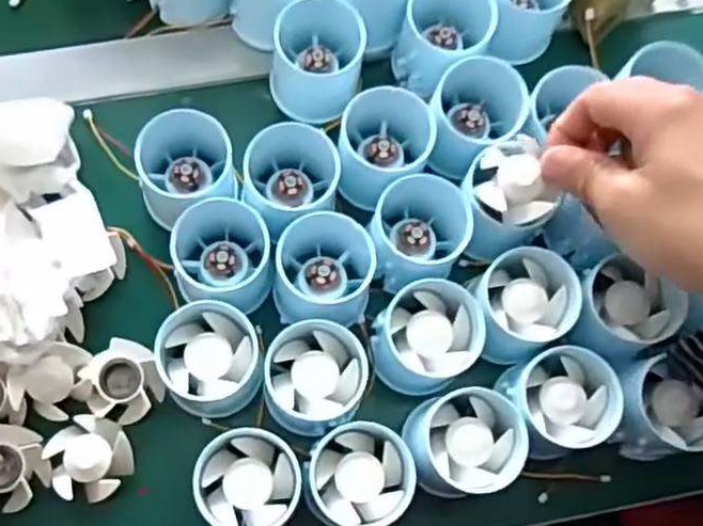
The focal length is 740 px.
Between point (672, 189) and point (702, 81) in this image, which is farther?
point (702, 81)

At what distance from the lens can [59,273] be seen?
37.8 centimetres

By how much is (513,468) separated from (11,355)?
259 mm

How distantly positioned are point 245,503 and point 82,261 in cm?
15.4

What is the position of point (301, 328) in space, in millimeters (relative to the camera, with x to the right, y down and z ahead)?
(-26, 34, 376)

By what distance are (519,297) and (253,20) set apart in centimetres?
23.6

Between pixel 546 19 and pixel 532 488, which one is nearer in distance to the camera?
pixel 532 488

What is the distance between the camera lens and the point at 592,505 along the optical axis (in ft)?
1.341

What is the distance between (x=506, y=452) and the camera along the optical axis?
373 millimetres

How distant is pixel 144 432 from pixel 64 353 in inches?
2.38

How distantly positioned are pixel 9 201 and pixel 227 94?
0.146m

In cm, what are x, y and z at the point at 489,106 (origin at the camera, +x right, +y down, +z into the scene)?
(8.2, -9.3, 45.8)

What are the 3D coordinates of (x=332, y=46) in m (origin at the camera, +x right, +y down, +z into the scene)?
(-0.012, -0.132, 0.465)

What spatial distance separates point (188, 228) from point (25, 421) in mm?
139

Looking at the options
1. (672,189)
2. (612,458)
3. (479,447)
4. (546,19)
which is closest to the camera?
(672,189)

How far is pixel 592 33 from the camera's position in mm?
485

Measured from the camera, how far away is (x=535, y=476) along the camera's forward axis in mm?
401

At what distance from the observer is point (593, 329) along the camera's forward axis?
0.394m

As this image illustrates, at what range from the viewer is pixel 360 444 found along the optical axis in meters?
0.373

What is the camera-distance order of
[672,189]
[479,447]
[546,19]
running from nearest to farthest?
[672,189] → [479,447] → [546,19]

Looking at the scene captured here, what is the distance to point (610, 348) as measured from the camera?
0.396m

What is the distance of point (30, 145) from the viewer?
15.44 inches
